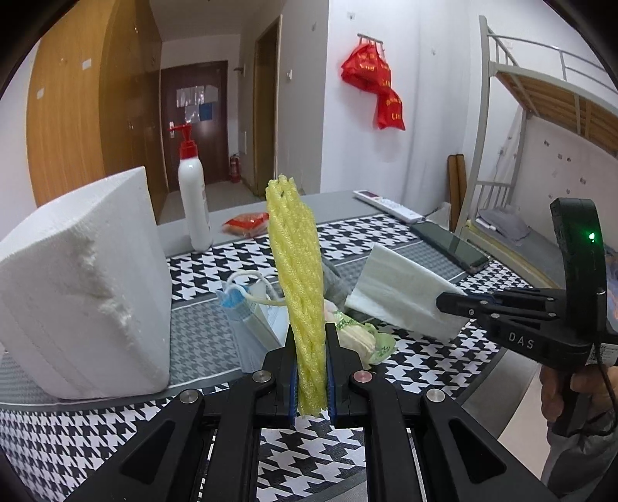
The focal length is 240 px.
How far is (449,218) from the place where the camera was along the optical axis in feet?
6.40

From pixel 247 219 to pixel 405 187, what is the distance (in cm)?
169.9

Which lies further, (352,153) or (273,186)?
(352,153)

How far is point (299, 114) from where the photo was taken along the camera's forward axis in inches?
54.75

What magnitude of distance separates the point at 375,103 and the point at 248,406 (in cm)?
166.4

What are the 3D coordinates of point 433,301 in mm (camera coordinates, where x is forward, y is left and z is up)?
(200, -115, -30)

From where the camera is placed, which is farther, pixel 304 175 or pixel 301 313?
pixel 304 175

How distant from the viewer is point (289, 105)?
4.925ft

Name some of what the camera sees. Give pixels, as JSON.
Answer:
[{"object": "yellow foam net", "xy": [297, 278]}]

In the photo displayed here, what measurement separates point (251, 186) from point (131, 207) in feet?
9.99

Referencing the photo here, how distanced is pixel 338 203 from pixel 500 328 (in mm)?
468

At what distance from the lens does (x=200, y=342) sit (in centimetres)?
21.4

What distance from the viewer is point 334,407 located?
0.07m

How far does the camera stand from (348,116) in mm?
1215

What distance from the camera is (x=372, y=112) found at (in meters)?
1.26

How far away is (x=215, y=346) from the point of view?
21.2 cm

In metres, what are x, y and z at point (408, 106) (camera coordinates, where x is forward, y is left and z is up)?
(1.323, -0.704, 1.175)

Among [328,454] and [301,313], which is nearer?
[301,313]
